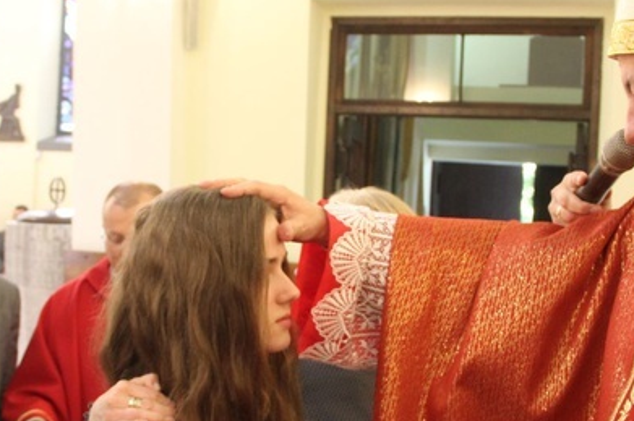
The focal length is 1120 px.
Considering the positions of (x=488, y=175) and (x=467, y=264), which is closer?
(x=467, y=264)

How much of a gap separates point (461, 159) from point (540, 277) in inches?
190

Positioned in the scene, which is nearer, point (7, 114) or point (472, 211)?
point (472, 211)

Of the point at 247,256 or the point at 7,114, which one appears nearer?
the point at 247,256

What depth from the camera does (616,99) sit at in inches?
237

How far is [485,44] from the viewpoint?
6.32 meters

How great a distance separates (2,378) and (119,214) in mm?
608

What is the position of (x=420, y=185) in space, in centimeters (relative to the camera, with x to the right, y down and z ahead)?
(61, -15, 660)

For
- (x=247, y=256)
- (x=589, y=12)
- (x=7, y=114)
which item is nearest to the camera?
(x=247, y=256)

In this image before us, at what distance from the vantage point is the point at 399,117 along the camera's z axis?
255 inches

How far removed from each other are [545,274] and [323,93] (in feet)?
15.5

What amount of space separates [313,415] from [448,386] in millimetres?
707

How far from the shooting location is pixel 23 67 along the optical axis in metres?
12.6

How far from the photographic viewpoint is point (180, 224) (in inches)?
69.4

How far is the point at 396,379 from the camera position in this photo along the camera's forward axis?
1792 mm

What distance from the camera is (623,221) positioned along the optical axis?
183 cm

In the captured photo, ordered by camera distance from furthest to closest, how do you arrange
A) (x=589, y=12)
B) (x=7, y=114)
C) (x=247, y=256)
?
(x=7, y=114), (x=589, y=12), (x=247, y=256)

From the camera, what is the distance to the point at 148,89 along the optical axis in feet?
21.0

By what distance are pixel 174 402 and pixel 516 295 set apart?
56 centimetres

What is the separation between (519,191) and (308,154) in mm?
1240

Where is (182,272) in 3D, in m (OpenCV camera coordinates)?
(-0.21, 0.10, 1.73)

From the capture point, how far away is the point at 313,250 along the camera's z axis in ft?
6.63

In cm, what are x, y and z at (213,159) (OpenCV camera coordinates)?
(-60, -29, 648)
